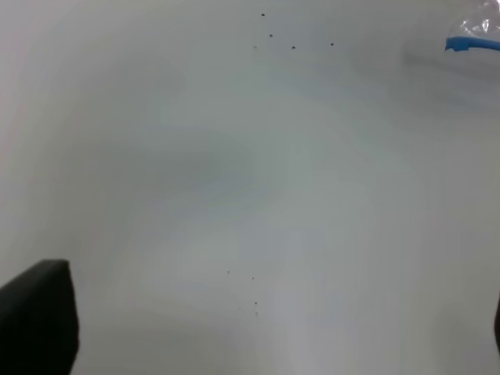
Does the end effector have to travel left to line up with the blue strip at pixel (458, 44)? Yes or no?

no

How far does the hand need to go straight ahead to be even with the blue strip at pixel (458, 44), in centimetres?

36.0 cm

